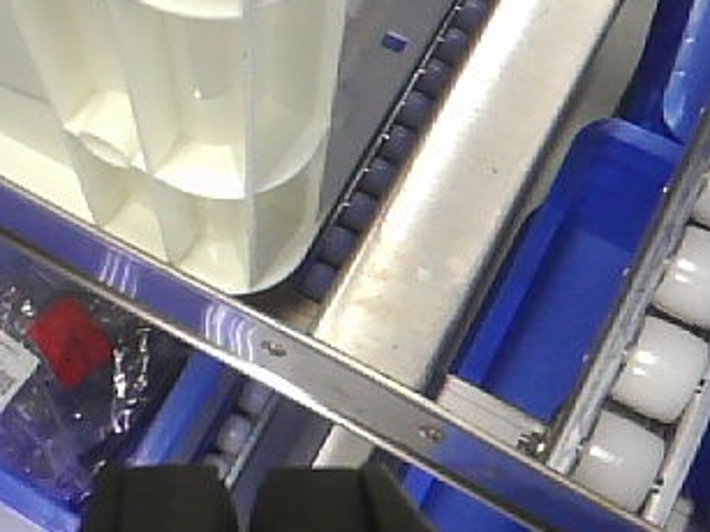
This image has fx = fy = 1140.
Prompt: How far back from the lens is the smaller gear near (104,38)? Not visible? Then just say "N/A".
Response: N/A

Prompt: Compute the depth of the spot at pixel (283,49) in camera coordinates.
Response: approximately 232 millimetres

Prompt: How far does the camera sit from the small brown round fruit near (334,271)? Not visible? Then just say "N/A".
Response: N/A

